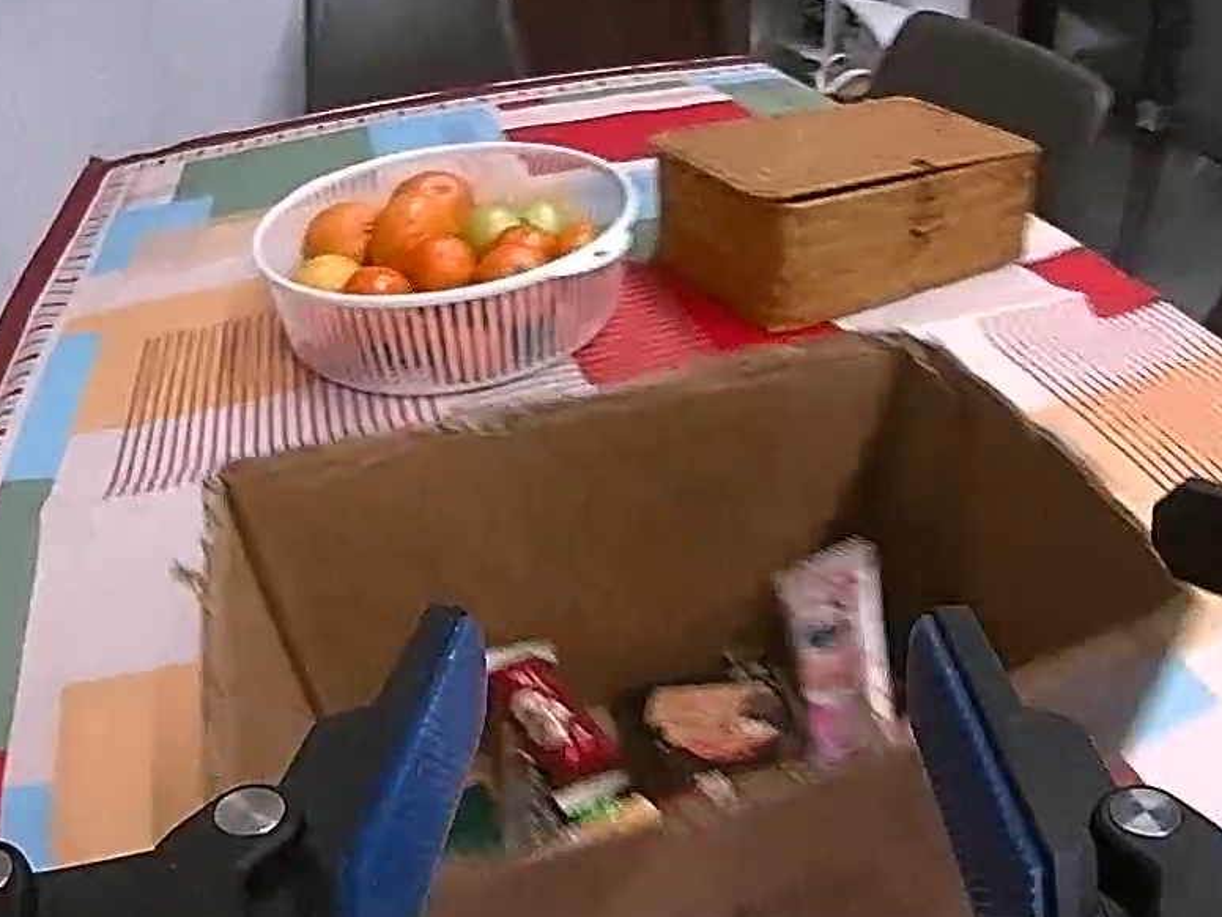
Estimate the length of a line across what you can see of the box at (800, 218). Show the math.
Real span ≈ 27.7 cm
Edges: (660, 239), (1033, 185)
Span in pixels = √((1033 - 660)² + (239 - 185)²) = 377 px
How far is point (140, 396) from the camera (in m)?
0.56
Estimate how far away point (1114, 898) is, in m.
0.07
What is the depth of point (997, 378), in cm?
57.0
